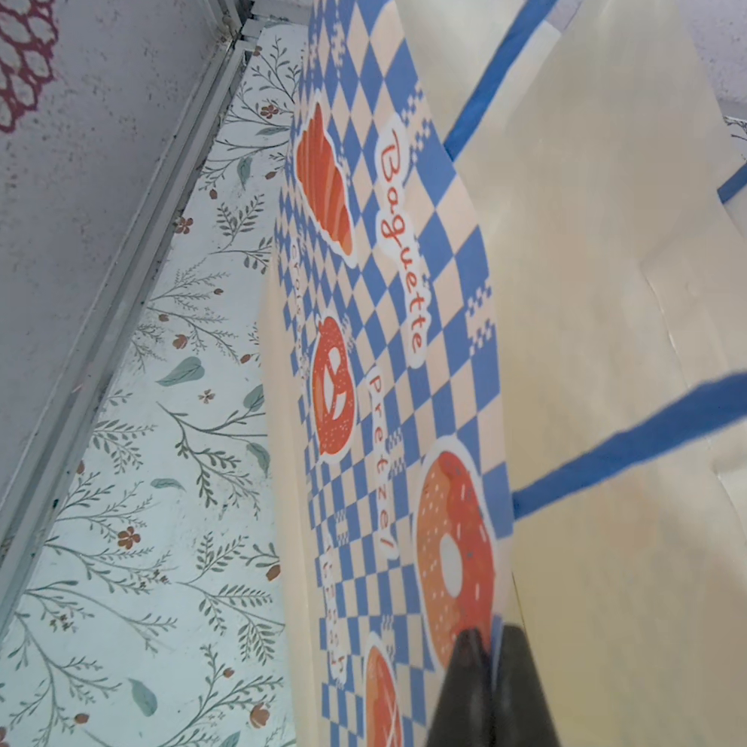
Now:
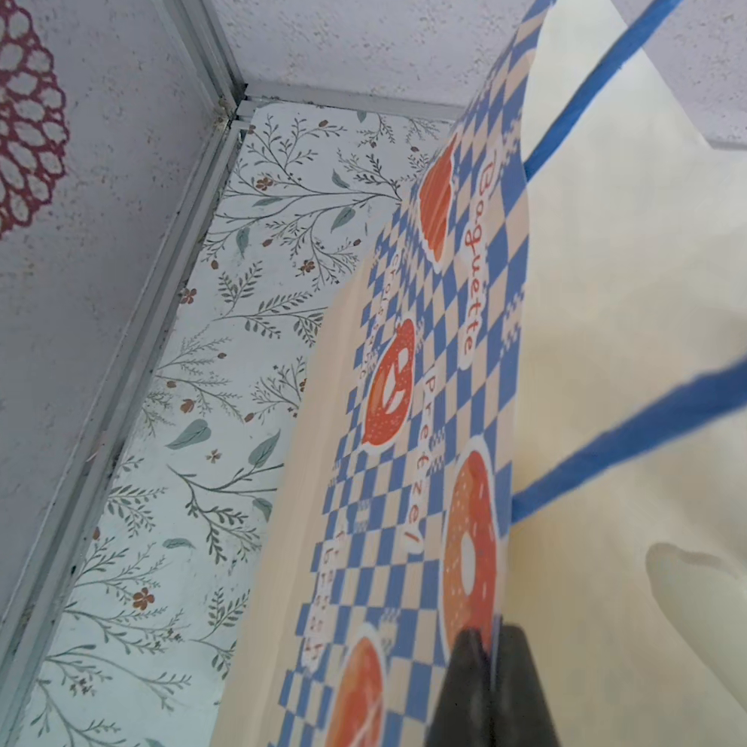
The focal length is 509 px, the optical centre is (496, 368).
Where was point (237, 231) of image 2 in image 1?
[239, 160]
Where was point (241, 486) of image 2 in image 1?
[234, 429]
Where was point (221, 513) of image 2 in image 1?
[212, 456]
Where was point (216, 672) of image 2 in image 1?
[203, 616]
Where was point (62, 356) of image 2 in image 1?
[46, 279]
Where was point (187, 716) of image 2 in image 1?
[171, 658]
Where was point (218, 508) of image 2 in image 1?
[209, 450]
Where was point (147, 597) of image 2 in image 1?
[133, 536]
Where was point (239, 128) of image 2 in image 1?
[243, 49]
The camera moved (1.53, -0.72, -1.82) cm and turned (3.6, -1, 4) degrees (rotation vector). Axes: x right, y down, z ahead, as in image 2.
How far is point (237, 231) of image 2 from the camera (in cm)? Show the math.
Match in image 1: (239, 160)
Lens distortion: small, but non-square pixels can throw off triangulation
Depth ≈ 49.0 cm
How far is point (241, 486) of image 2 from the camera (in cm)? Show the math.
Match in image 1: (234, 429)
Lens distortion: small
Without the rotation = (234, 429) rotated by (-3.6, 1, -4) degrees = (248, 479)
Disparity in x = 248 − 241 = 7 px, too small to triangulate
Depth ≈ 39.9 cm
